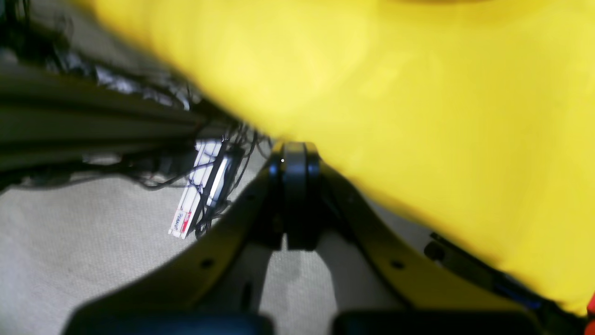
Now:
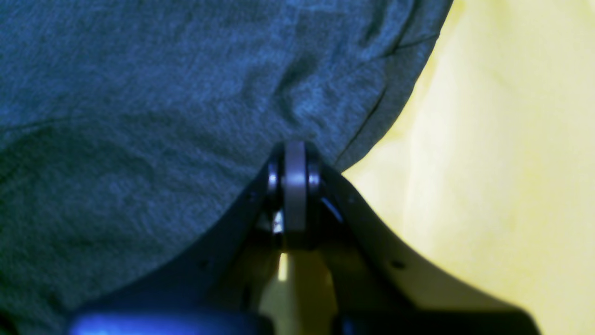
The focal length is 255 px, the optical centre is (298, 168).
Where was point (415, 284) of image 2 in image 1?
on the gripper
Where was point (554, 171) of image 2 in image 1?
out of view
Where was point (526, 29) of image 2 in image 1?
out of view
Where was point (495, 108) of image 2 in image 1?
out of view
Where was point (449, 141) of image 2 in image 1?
out of view
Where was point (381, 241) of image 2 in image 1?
on the gripper
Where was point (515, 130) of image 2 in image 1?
out of view
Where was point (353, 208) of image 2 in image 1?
on the gripper
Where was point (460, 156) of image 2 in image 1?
out of view
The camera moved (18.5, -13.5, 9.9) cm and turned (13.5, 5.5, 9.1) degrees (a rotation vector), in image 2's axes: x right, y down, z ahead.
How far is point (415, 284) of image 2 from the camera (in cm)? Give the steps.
In image 1: it moves with the camera, so can't triangulate
Depth: about 5.2 cm
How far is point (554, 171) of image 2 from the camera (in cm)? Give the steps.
In image 1: out of view, so can't triangulate
Depth: about 20.2 cm
